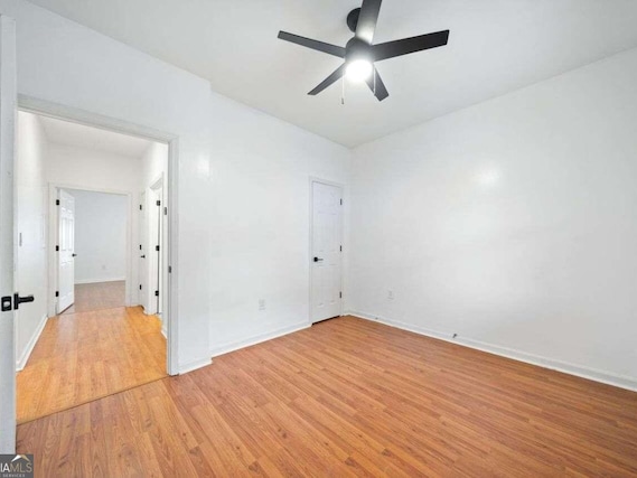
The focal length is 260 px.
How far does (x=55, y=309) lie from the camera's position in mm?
4046

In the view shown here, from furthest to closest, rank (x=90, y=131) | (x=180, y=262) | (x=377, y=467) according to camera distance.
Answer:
(x=90, y=131)
(x=180, y=262)
(x=377, y=467)

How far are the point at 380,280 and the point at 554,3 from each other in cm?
322

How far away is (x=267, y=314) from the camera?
3.25m

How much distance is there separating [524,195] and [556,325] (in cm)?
130

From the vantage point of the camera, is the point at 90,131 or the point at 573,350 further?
the point at 90,131

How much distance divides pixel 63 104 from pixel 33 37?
1.41ft

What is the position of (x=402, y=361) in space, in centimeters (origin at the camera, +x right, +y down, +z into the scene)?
(87, 126, 266)

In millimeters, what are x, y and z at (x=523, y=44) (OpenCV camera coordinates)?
(1658, -1577, 2065)

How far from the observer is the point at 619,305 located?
85.9 inches

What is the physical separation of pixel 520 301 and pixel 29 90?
446 cm

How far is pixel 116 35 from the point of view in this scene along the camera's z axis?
2036 millimetres

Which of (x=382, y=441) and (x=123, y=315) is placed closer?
(x=382, y=441)

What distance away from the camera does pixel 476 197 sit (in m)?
2.98

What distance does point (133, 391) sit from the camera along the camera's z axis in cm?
210

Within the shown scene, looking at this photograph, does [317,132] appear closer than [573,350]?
No

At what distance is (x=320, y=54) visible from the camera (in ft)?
7.17

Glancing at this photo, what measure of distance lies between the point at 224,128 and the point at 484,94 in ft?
9.43

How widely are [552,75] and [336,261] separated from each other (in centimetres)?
329

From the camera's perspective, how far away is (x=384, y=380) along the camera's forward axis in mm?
2292

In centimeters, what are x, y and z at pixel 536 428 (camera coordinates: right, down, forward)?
(145, 125, 169)

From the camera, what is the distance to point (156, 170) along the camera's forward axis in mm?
3798

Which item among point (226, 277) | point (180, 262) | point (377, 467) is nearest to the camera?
point (377, 467)
